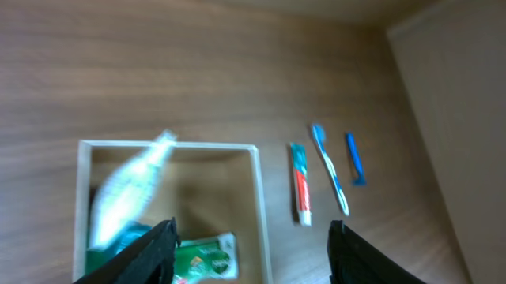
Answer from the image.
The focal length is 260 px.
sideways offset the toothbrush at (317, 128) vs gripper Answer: The arm's lateral step to align the jaws with the toothbrush at (317, 128) is 5.0 in right.
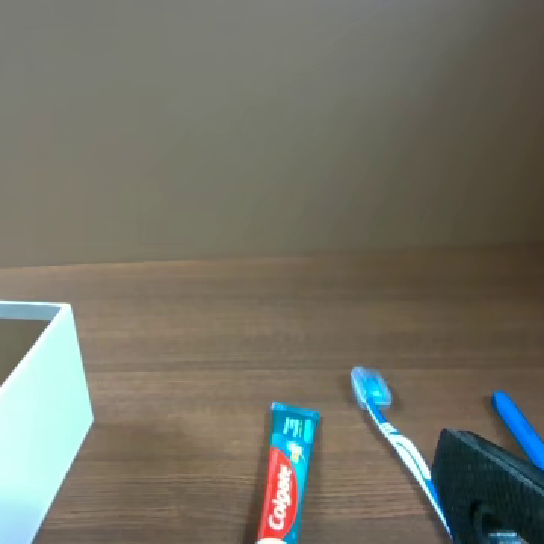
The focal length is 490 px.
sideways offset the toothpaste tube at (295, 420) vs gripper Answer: The arm's lateral step to align the jaws with the toothpaste tube at (295, 420) is 2.3 in right.
